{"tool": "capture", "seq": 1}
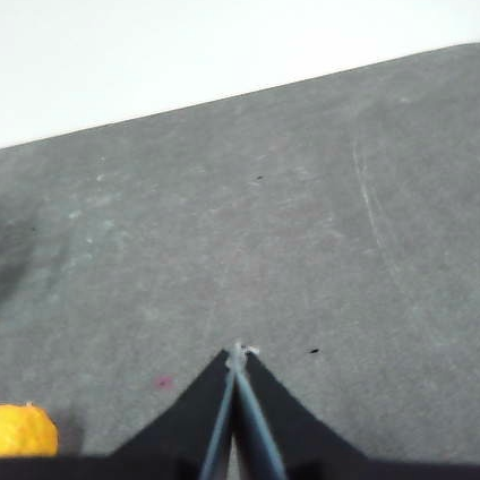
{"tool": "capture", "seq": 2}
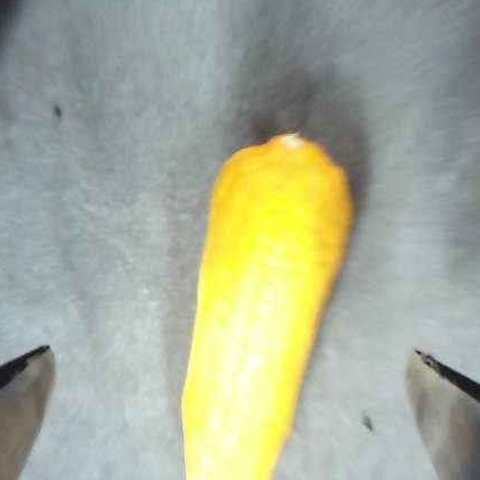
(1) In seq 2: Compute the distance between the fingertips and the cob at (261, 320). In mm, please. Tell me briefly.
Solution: My estimate: 27 millimetres.
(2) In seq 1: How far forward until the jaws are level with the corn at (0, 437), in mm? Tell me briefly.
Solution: I'd say 70 millimetres.
